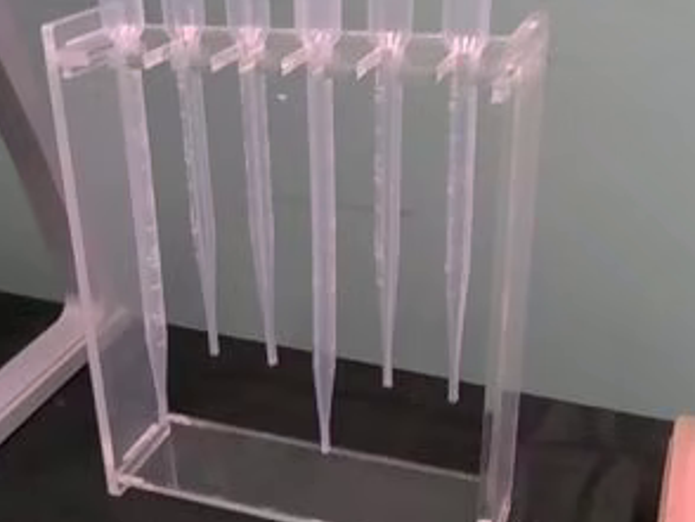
Q: Guess how far pixel (686, 95) is from the lens.
A: 37.2 in
B: 23.7 in
A: B: 23.7 in
Q: Which of pixel (563, 1) and pixel (483, 492) is at the greater distance from the camera?
A: pixel (563, 1)
B: pixel (483, 492)
A: A: pixel (563, 1)
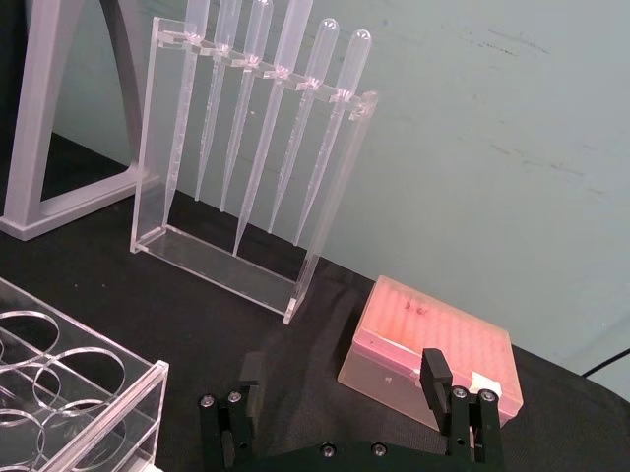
Q: Guess how far pixel (109, 205) is from the lens.
A: 15.4 in
B: 25.8 in
A: A: 15.4 in
Q: Which of pixel (598, 152) and pixel (346, 371) is at the greater distance from the camera?
A: pixel (346, 371)
B: pixel (598, 152)
A: B: pixel (598, 152)
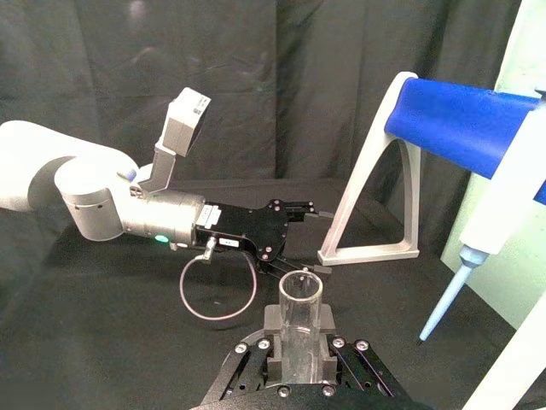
Q: Guess how far pixel (191, 396) is from the lens.
A: 5.9 in
B: 12.2 in
A: B: 12.2 in
Q: Which of pixel (83, 295) and pixel (107, 207) is at the greater distance from the camera?
A: pixel (107, 207)
B: pixel (83, 295)
A: B: pixel (83, 295)
